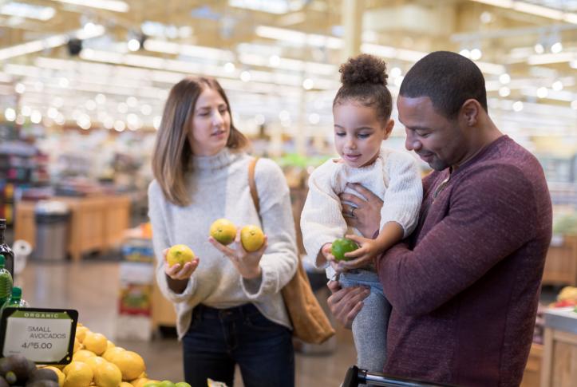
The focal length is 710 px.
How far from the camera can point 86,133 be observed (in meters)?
31.0

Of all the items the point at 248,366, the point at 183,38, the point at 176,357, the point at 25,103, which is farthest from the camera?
the point at 25,103

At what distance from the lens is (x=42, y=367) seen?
1939 millimetres

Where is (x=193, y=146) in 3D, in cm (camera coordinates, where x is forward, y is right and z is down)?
(267, -36, -18)

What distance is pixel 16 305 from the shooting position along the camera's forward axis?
1979mm

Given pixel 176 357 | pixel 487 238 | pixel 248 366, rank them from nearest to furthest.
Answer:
pixel 487 238 → pixel 248 366 → pixel 176 357

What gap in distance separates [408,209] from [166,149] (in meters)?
1.19

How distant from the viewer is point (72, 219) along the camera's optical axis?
40.9ft

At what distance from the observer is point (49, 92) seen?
2903cm

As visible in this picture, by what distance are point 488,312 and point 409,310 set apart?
6.8 inches

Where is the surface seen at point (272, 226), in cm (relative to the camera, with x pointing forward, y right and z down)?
(260, -6, 12)

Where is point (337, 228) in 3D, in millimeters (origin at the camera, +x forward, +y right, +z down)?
(1854, 129, 92)

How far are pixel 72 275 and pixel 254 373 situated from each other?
856 cm

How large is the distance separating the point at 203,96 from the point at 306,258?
12.8ft

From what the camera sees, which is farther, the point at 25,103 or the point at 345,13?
the point at 25,103

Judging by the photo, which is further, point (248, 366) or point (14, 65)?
point (14, 65)

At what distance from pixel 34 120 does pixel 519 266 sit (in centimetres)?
2703

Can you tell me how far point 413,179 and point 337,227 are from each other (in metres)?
0.24

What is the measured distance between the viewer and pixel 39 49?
18422 mm

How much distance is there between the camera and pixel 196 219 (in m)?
2.60

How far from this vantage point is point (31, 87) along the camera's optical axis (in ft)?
90.1

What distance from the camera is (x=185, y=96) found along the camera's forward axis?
260cm

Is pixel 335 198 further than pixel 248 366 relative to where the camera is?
No
